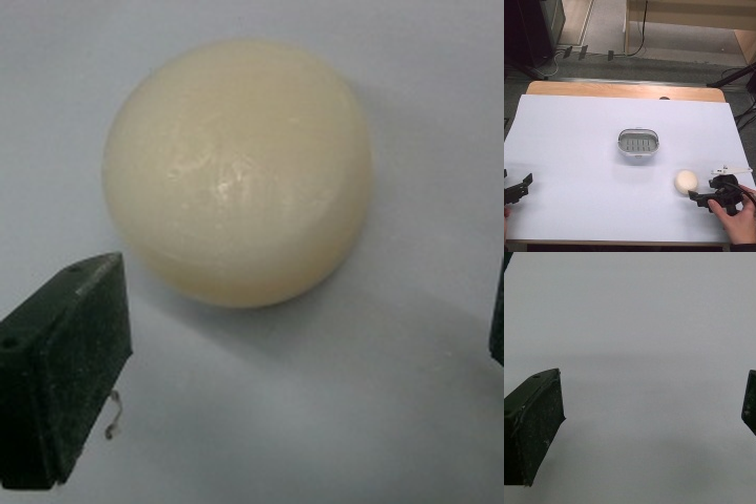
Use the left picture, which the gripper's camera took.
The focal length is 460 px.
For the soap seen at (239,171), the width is 6.4 cm.
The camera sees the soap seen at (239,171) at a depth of 10.1 cm.
